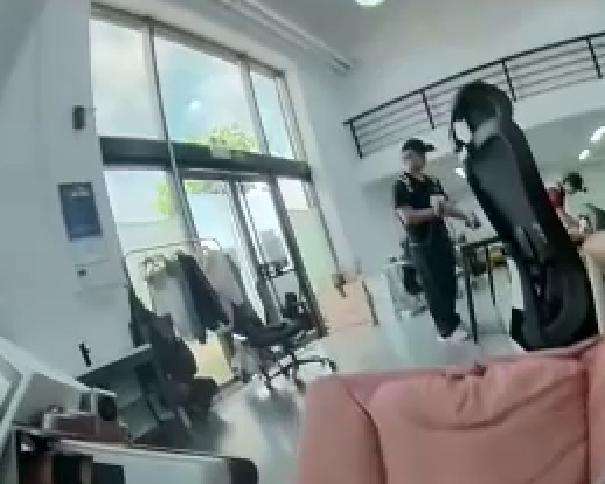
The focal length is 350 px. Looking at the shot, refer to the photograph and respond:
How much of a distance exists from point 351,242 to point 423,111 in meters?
2.708

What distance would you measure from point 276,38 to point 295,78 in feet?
2.362

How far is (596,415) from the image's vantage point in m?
0.316

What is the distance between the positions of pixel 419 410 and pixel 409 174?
8.455 ft

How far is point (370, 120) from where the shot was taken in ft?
22.311

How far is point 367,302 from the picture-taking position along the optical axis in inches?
195.39

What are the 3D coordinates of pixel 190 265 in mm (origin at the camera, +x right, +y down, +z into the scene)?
(-1007, 185, 3371)

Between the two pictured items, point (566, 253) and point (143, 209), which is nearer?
point (566, 253)

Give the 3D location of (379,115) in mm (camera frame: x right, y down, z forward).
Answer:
(1310, -2400, 6674)

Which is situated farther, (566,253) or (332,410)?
(566,253)

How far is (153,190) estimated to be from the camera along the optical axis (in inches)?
156.95

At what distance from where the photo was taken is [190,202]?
436.1cm

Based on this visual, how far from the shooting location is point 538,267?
0.854m

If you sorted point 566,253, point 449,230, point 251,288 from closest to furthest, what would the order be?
point 566,253
point 449,230
point 251,288

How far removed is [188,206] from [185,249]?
579 mm

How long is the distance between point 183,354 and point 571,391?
303.8 cm

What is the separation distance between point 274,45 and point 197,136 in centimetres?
230.1

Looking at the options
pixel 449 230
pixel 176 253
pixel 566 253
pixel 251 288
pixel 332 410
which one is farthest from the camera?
pixel 251 288

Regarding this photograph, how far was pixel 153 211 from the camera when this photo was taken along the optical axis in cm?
390.7

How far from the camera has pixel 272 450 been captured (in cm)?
208.5

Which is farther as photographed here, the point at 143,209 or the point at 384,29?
the point at 384,29

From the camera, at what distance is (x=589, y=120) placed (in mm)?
4589

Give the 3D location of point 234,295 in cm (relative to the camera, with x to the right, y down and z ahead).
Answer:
(-65.2, 49.1, 352.0)
